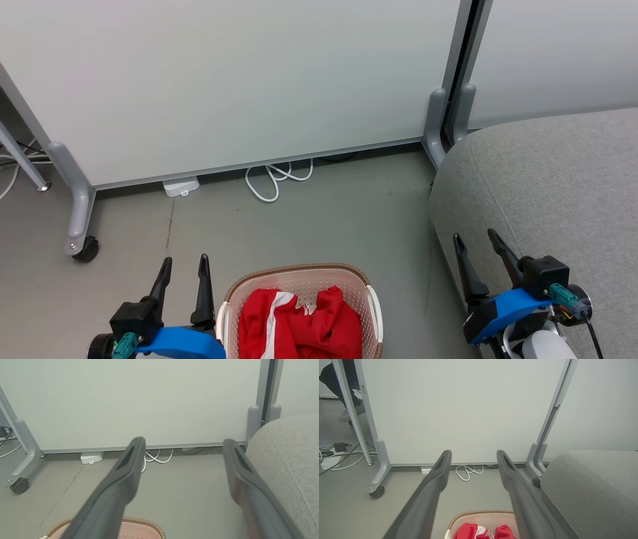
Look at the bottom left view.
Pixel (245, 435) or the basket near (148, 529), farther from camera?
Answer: Pixel (245, 435)
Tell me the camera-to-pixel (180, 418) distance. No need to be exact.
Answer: 76 cm
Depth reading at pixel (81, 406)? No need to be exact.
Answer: 79 cm
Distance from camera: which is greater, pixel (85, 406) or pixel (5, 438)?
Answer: Pixel (5, 438)
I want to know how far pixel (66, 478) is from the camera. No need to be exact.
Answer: 89 cm
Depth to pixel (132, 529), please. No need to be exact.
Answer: 50 cm
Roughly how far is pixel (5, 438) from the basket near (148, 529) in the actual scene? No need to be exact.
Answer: 117 cm
